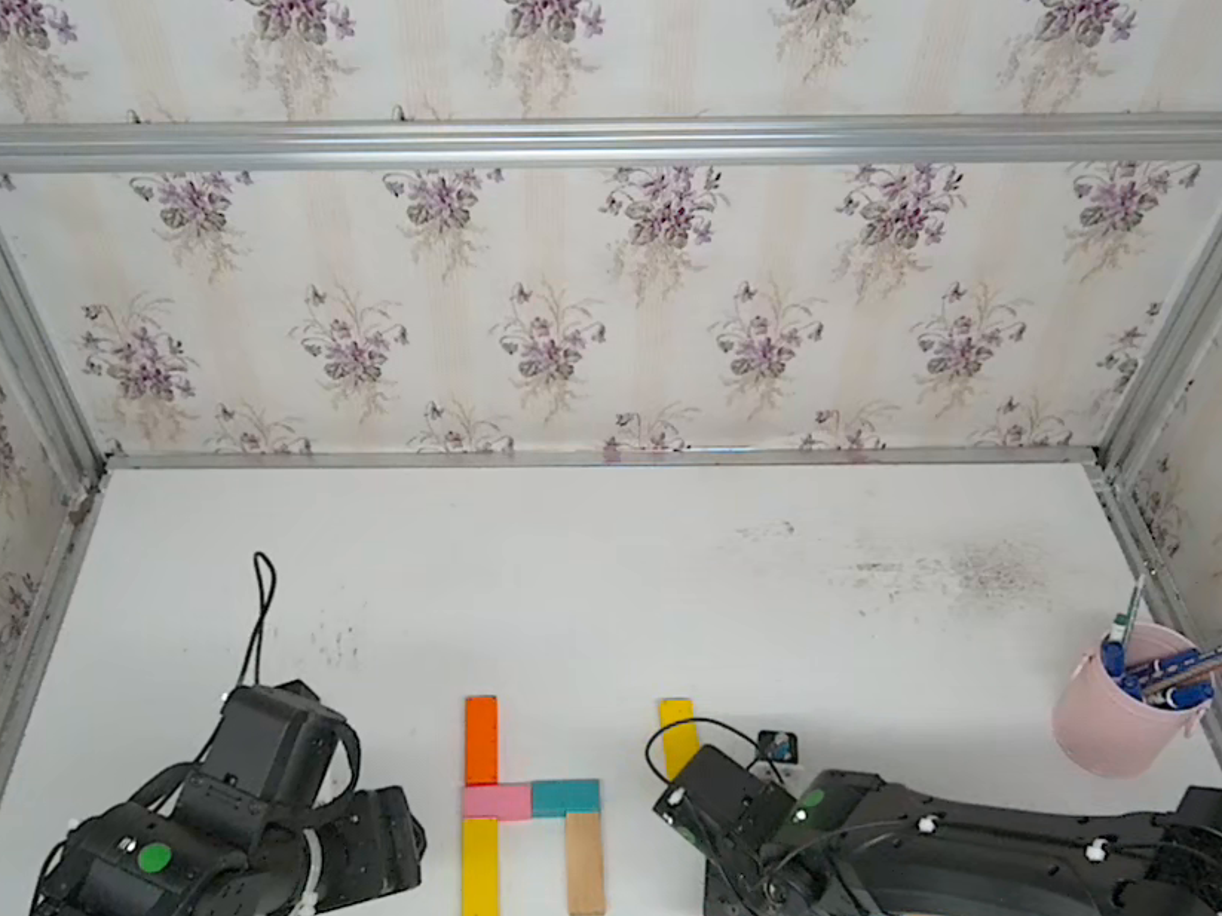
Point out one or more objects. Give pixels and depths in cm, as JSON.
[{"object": "yellow block left group", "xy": [481, 839], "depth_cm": 93.3}, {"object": "pink block", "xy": [478, 797], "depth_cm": 96.1}, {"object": "natural wood block", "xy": [587, 845], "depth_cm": 92.5}]
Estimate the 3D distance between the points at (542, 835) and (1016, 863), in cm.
48.0
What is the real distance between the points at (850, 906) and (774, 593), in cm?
53.0
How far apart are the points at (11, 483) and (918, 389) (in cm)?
98.0
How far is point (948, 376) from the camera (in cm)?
120.8
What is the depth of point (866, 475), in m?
1.255
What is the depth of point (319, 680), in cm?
105.8
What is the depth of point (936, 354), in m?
1.185
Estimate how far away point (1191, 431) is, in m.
1.170
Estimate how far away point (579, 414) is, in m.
1.229
